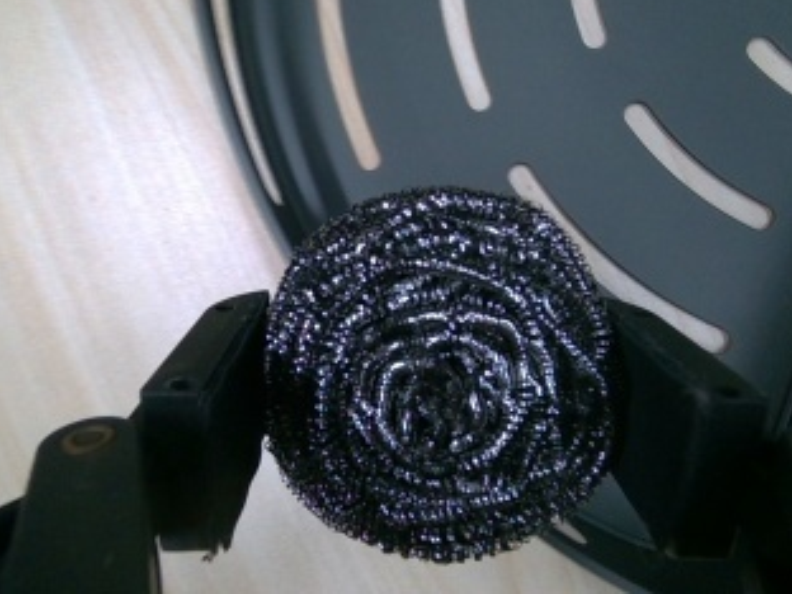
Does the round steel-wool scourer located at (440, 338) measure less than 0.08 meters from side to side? yes
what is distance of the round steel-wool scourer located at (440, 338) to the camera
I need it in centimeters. 6.6 centimeters
